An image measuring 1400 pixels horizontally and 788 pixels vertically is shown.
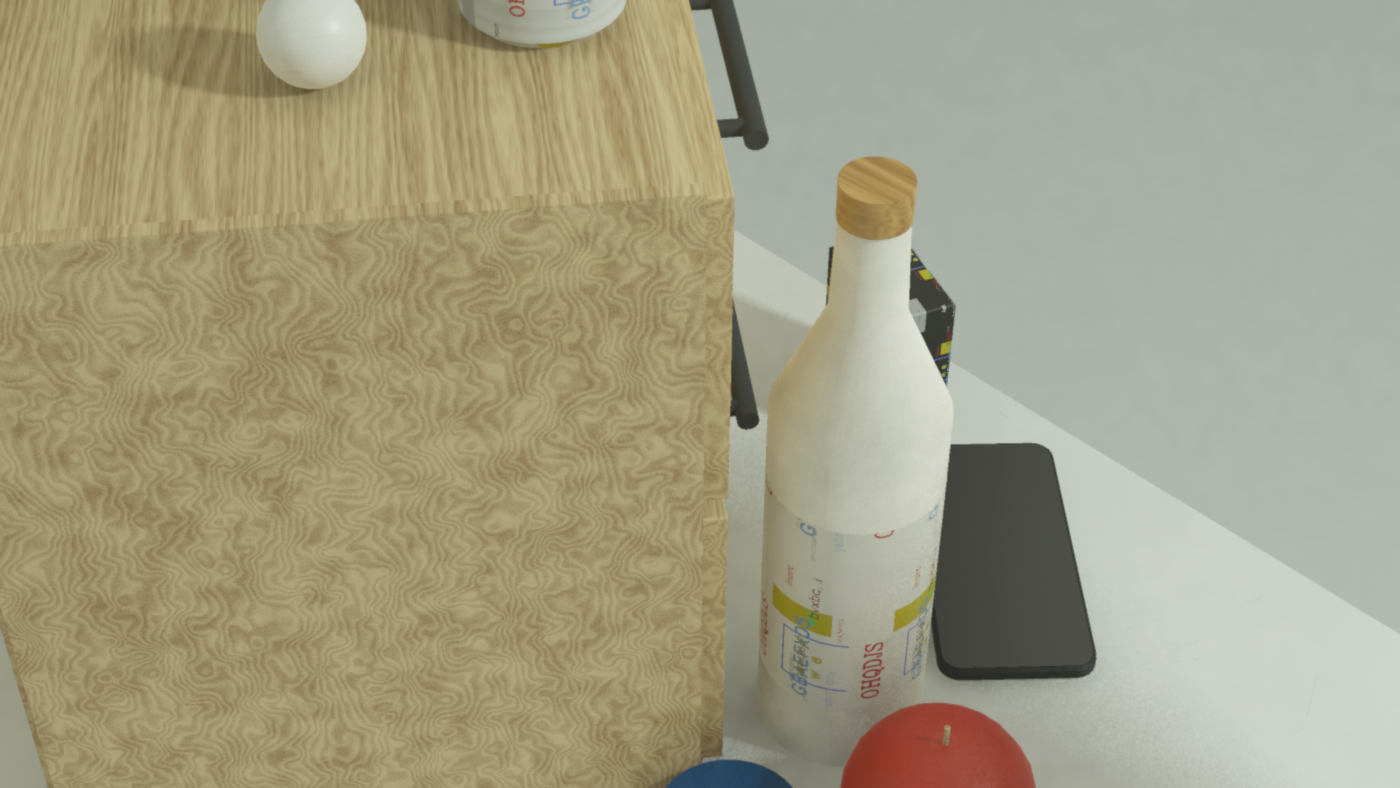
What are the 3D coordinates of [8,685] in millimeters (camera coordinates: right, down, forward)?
(-322, 136, 1055)

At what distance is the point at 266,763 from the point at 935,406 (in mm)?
322

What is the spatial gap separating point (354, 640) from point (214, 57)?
24.0 cm

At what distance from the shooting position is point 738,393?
3.531 feet

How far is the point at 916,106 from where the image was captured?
8.388 feet

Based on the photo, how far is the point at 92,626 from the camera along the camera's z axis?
894 millimetres

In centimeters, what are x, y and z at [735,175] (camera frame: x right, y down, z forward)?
(3.9, -23.7, 245.7)

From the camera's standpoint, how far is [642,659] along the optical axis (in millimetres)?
949

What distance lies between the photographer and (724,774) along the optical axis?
3.266ft

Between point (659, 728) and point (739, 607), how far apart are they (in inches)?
4.99

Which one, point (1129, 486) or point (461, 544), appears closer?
point (461, 544)

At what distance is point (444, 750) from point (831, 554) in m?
0.190

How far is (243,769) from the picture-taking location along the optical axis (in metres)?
0.963

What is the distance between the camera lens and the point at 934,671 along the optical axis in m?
1.066

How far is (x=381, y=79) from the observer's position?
84.2cm

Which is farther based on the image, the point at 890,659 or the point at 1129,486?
the point at 1129,486
